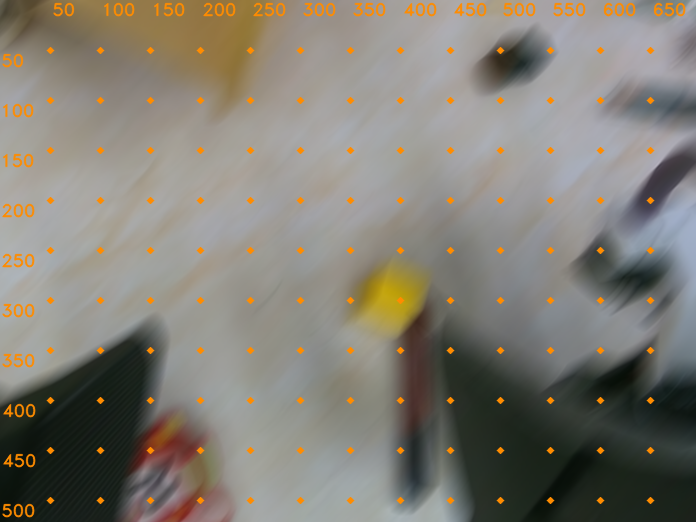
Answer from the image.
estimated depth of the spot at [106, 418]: 4.1 inches
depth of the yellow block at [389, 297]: 11.1 inches
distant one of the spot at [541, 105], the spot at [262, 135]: The spot at [541, 105]
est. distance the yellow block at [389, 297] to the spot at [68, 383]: 7.9 inches
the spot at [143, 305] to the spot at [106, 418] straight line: 6.7 inches
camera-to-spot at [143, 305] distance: 10.4 inches
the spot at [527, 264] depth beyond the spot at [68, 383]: 9.7 inches
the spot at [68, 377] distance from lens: 3.9 inches
